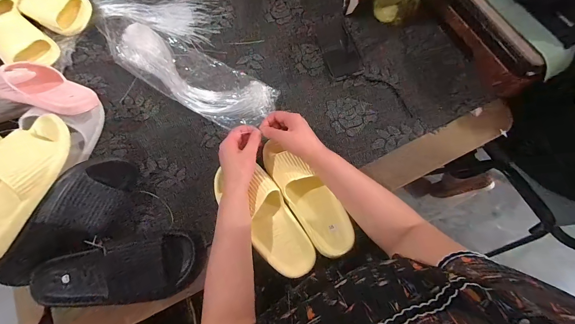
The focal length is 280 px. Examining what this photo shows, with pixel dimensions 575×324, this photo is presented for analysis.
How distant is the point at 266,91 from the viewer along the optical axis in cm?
58.9

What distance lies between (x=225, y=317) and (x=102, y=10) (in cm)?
74.2

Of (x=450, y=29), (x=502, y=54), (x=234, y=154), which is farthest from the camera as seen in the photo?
(x=450, y=29)

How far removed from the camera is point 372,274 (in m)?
0.34

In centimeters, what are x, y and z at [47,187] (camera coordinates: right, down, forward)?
(-39.0, 4.1, 45.6)

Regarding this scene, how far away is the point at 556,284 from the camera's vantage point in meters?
1.11

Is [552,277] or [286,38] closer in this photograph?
[286,38]

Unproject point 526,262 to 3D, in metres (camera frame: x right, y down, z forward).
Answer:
(0.979, 0.410, 1.152)

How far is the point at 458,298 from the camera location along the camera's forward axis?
26.0cm

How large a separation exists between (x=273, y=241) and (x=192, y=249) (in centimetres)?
14.7

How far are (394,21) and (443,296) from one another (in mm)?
625

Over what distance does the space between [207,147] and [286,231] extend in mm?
243

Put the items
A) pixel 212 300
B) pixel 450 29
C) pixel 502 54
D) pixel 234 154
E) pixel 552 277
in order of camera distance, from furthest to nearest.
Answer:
pixel 552 277 → pixel 450 29 → pixel 502 54 → pixel 234 154 → pixel 212 300

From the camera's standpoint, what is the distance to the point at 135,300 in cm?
50.5

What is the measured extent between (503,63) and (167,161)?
71.5 cm

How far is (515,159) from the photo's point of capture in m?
0.75

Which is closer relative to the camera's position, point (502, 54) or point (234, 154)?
point (234, 154)

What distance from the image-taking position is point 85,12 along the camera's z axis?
686mm

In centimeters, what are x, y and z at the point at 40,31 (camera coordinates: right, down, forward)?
(-57.8, -30.5, 65.8)

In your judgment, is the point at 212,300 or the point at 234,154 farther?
the point at 234,154

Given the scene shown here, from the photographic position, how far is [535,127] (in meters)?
0.69

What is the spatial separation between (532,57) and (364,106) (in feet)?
1.02

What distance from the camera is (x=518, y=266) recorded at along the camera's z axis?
3.785ft
